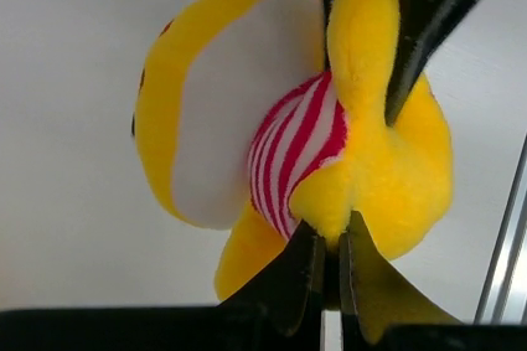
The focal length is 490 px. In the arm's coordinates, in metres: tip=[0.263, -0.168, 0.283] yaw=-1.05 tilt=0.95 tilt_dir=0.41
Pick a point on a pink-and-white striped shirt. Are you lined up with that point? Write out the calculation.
Pink-and-white striped shirt: at (303, 133)
Going straight down, the gripper lands at: (289, 207)
Gap right in the image ~ -0.010 m (measured in the arm's xy plane; from this camera angle, the point appears right of the landing spot)
Gap up in the image ~ 0.027 m
Image right, in the arm's axes = (cos(yaw), sin(yaw)) = (cos(-1.05), sin(-1.05)) = (0.498, -0.867)
Image up, in the arm's axes = (-sin(yaw), cos(yaw)) = (0.867, 0.498)
Move = gap right * image right + gap up * image up = -0.010 * (0.498, -0.867) + 0.027 * (0.867, 0.498) = (0.018, 0.022) m
Goal = tip + move = (0.263, -0.168) + (0.018, 0.022) = (0.281, -0.146) m
Length of the move = sqrt(0.018**2 + 0.022**2) = 0.028 m
Lined up (within 0.02 m)? 0.028 >= 0.02, so no
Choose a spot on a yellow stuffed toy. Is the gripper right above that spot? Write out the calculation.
Yellow stuffed toy: at (258, 142)
Going straight down, the gripper lands at: (289, 207)
Gap right in the image ~ -0.023 m
Gap up in the image ~ 0.028 m
Image right, in the arm's axes = (cos(yaw), sin(yaw)) = (cos(-1.05), sin(-1.05)) = (0.498, -0.867)
Image up, in the arm's axes = (-sin(yaw), cos(yaw)) = (0.867, 0.498)
Move = gap right * image right + gap up * image up = -0.023 * (0.498, -0.867) + 0.028 * (0.867, 0.498) = (0.013, 0.034) m
Goal = tip + move = (0.263, -0.168) + (0.013, 0.034) = (0.276, -0.134) m
Length of the move = sqrt(0.013**2 + 0.034**2) = 0.036 m
Lined up (within 0.02 m)? 0.036 >= 0.02, so no
